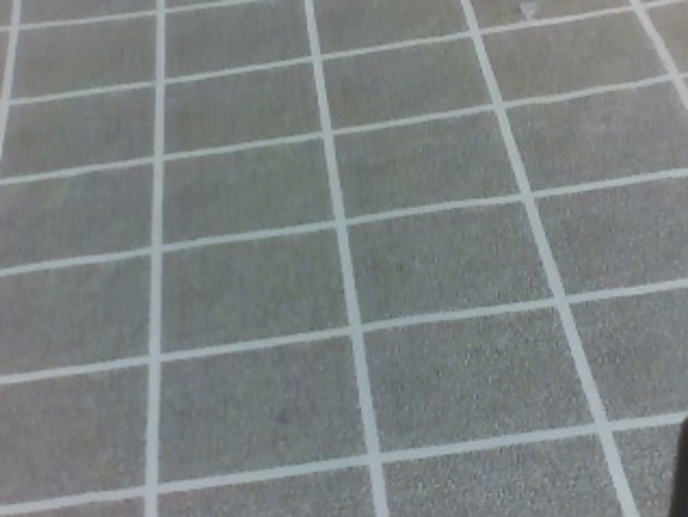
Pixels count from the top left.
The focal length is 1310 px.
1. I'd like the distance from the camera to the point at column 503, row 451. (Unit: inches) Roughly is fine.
roughly 12 in
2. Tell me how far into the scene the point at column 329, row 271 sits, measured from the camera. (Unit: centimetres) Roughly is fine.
roughly 36 cm
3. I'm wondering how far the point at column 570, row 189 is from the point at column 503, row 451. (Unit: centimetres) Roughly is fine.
roughly 10 cm
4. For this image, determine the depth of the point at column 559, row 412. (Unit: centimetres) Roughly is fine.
roughly 32 cm
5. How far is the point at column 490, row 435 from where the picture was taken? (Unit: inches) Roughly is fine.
roughly 12 in
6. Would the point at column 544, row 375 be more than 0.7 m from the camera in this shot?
no
